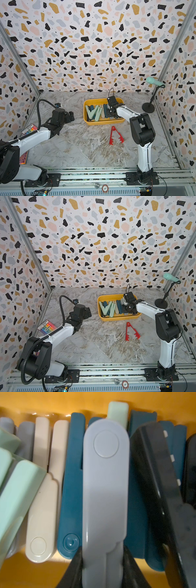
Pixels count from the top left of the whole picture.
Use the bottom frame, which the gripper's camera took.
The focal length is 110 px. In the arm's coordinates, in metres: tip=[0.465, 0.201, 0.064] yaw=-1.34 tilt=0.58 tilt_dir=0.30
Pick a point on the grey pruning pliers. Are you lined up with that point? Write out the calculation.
Grey pruning pliers: pixel (105, 493)
Spot straight below the gripper: (103, 552)
Gap right in the image ≈ 0.001 m
Gap up in the image ≈ 0.045 m
Image right, in the arm's axes = (cos(yaw), sin(yaw)) = (cos(-1.34), sin(-1.34)) = (0.229, -0.973)
Image up, in the arm's axes = (-sin(yaw), cos(yaw)) = (0.973, 0.229)
Move = gap right × image right + gap up × image up = 0.001 × (0.229, -0.973) + 0.045 × (0.973, 0.229) = (0.044, 0.009) m
Goal = tip + move = (0.465, 0.201) + (0.044, 0.009) = (0.509, 0.210) m
Length of the move = √(0.044² + 0.009²) = 0.045 m
Lined up (within 0.02 m)? 0.045 ≥ 0.02, so no
